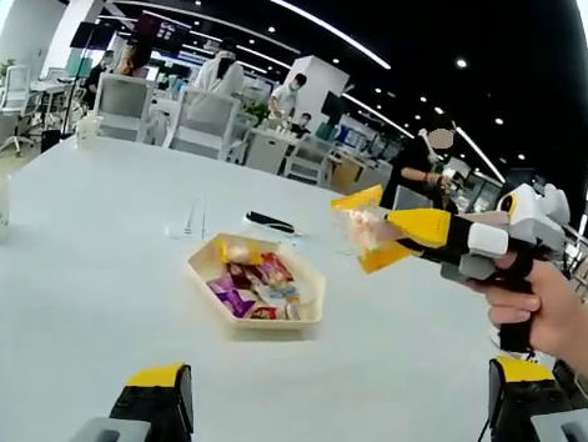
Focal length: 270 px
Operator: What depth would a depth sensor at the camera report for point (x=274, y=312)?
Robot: 32.9cm
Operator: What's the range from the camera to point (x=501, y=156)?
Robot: 410.0cm
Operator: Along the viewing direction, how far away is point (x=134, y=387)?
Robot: 7.1cm
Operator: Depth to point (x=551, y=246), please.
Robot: 15.0cm
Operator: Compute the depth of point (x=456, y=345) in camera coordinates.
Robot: 41.7cm
